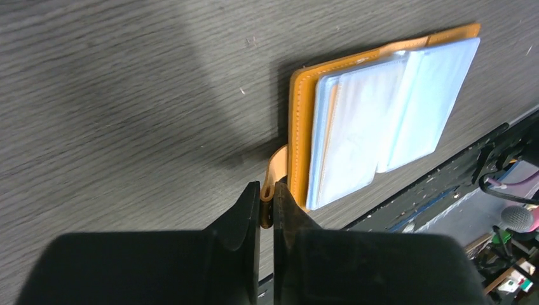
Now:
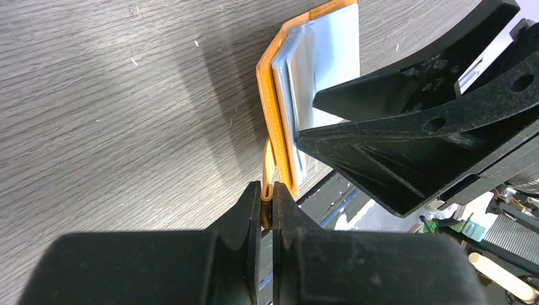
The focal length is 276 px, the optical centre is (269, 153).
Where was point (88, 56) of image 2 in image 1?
[202, 89]
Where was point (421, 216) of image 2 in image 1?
[495, 227]
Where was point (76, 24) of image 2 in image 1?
[196, 60]
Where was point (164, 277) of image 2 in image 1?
on the gripper
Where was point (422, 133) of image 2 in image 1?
moved
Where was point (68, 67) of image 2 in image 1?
[184, 101]
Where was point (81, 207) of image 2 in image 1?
[179, 217]
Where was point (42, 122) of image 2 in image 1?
[158, 150]
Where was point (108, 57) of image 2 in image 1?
[220, 89]
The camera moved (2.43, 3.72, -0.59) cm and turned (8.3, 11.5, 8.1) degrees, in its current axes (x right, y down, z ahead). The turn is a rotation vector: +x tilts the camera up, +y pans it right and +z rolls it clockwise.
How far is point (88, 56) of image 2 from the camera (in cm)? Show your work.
Match in image 1: (202, 89)
Lens distortion: small
With the camera's turn undone = (202, 89) rotated by (-8.3, -11.5, -8.1) degrees = (135, 141)
Shift in y = 141 - 56 = 85 px
Pixels from centre = 141 - 153 = -12 px
Depth = (focal length × move down - pixels from centre × move ahead) / shift = (276 × 3.72 - (-12) × (-0.59)) / 85 = (1026.72 - 7.08) / 85 = 1019.64 / 85 = 12.0 cm
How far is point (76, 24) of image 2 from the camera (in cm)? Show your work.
Match in image 1: (196, 60)
Lens distortion: small
With the camera's turn undone = (196, 60) rotated by (-8.3, -11.5, -8.1) degrees = (126, 113)
Shift in y = 113 - 24 = 89 px
Pixels from centre = 113 - 153 = -40 px
Depth = (focal length × move down - pixels from centre × move ahead) / shift = (276 × 3.72 - (-40) × (-0.59)) / 89 = (1026.72 - 23.6) / 89 = 1003.12 / 89 = 11.3 cm
